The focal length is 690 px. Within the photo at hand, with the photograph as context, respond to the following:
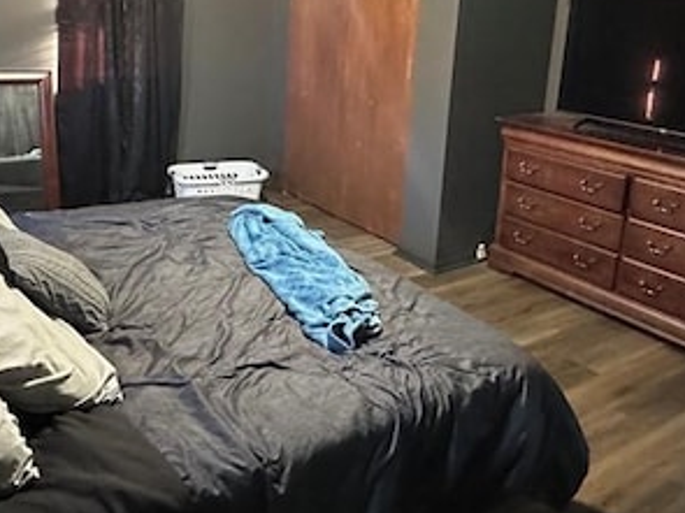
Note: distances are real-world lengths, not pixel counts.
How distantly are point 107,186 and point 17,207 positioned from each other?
1.90 ft

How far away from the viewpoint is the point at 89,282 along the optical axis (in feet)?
6.64

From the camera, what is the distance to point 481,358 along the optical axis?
1980 millimetres

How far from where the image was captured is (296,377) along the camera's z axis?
5.99 ft

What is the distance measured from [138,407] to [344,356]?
22.5 inches

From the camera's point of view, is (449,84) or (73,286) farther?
(449,84)

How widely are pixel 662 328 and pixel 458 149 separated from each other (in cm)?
135

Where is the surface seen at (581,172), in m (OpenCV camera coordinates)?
(1.21, -0.44, 3.48)

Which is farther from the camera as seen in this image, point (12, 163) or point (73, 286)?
point (12, 163)

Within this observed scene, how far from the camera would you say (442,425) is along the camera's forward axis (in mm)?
1829

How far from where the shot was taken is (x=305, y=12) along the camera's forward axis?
4573mm

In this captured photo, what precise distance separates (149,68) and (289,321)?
2845 mm

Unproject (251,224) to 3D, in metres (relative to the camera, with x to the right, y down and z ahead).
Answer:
(-0.35, -0.14, 2.66)

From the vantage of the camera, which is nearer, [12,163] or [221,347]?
[221,347]

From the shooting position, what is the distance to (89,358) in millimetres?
1693

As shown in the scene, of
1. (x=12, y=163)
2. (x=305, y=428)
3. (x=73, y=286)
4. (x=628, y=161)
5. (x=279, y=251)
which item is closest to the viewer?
(x=305, y=428)

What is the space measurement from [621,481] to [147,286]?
1.67 metres

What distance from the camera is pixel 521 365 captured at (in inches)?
78.8

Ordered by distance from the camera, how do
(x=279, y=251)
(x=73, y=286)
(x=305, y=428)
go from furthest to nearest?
(x=279, y=251) > (x=73, y=286) > (x=305, y=428)

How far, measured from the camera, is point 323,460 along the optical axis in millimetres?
1619

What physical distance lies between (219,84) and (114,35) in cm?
88

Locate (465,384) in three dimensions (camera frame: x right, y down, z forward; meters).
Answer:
(0.32, 0.32, 1.89)

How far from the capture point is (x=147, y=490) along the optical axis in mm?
1414
